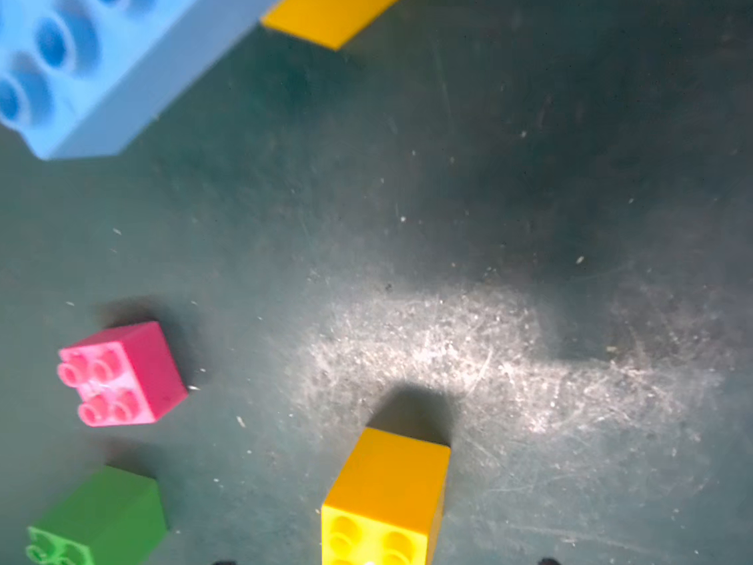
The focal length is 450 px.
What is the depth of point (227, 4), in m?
0.076
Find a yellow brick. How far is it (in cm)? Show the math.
Position in the image: (382, 507)
Edge pixels: (321, 509), (437, 536)
Apparent span = sqrt((437 - 321)^2 + (536 - 509)^2) = 119 px
True span ≈ 3.4 cm
Depth = focal length * true span / apparent span = 450 * 3.4 / 119 = 12.9 cm
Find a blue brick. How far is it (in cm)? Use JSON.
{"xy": [93, 27], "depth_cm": 7.8}
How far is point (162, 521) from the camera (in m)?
0.220
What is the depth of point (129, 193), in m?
0.160
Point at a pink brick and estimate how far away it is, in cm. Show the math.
Position in the image: (119, 368)
Edge pixels: (80, 396), (172, 358)
Apparent span = sqrt((172 - 80)^2 + (396 - 358)^2) = 100 px
True span ≈ 3.8 cm
Depth = focal length * true span / apparent span = 450 * 3.8 / 100 = 17.1 cm
